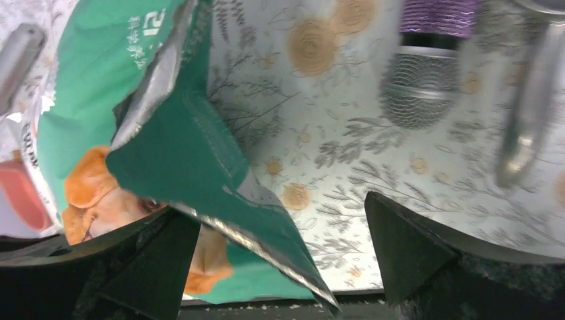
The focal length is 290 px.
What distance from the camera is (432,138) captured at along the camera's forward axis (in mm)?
221

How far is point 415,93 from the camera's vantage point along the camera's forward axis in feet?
0.57

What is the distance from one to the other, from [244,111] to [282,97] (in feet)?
0.15

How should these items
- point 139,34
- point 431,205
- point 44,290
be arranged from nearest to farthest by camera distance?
point 44,290 → point 139,34 → point 431,205

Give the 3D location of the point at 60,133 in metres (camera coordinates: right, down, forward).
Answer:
(-0.126, -0.017, 0.160)

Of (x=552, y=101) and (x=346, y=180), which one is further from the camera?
(x=346, y=180)

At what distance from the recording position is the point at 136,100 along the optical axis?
10.2 centimetres

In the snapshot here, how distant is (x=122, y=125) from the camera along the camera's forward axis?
0.334ft

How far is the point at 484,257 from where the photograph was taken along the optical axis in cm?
6.6

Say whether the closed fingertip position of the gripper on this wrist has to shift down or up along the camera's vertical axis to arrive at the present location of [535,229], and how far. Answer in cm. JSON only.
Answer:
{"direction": "down", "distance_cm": 3.0}

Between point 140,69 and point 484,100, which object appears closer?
point 140,69

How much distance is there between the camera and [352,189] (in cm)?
26.5

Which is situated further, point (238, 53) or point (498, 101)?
point (238, 53)

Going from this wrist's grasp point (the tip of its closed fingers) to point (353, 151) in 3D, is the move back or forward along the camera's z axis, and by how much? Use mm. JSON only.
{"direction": "forward", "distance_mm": 103}

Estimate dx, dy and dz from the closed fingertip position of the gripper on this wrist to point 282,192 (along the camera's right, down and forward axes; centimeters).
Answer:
(-0.2, 1.2, 15.1)

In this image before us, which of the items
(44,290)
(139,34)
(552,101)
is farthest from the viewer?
(552,101)

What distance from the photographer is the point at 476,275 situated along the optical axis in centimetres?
6.3

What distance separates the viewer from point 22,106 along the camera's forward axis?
48.0 cm

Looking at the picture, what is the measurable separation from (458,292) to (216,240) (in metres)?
0.13

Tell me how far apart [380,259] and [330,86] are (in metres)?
0.16

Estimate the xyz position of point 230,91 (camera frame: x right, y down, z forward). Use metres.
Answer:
(-0.054, -0.072, 0.288)

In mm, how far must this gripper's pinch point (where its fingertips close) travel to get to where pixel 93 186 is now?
106

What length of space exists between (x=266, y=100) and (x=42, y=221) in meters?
0.49

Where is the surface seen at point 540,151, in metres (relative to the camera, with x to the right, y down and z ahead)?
(0.174, -0.008, 0.194)

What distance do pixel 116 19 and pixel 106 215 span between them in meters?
0.10

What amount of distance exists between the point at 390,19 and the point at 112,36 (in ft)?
0.59

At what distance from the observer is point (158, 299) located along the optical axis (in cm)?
9.9
